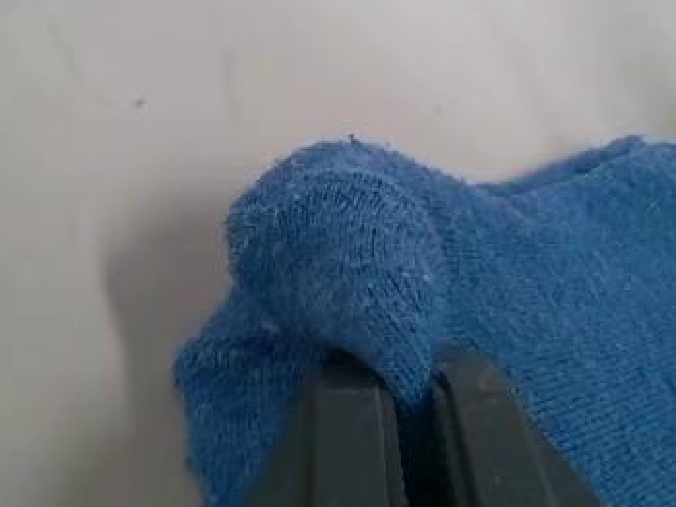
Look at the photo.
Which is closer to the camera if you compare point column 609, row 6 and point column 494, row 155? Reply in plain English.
Of point column 609, row 6 and point column 494, row 155, the shallower in depth is point column 494, row 155.

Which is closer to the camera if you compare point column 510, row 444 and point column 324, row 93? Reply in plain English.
Of point column 510, row 444 and point column 324, row 93, the shallower in depth is point column 510, row 444.

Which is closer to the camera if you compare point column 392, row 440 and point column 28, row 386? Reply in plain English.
Of point column 392, row 440 and point column 28, row 386, the shallower in depth is point column 392, row 440.

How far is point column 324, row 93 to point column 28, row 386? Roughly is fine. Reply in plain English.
Taking depth into account, point column 324, row 93 and point column 28, row 386 are 9cm apart.

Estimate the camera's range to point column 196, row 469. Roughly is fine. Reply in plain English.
The camera sees point column 196, row 469 at a depth of 10cm.

